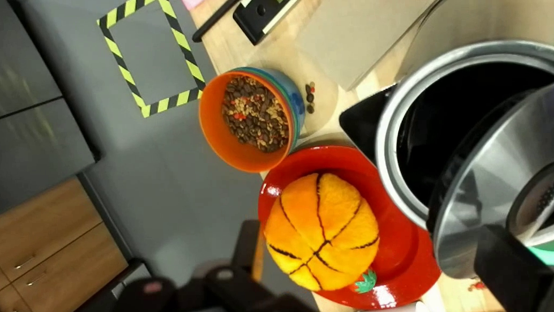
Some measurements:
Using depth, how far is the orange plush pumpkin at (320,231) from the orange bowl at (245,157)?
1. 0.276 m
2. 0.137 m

2

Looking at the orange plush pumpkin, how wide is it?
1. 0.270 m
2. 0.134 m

2

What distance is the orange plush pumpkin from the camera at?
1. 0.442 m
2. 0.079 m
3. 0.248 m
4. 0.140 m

1

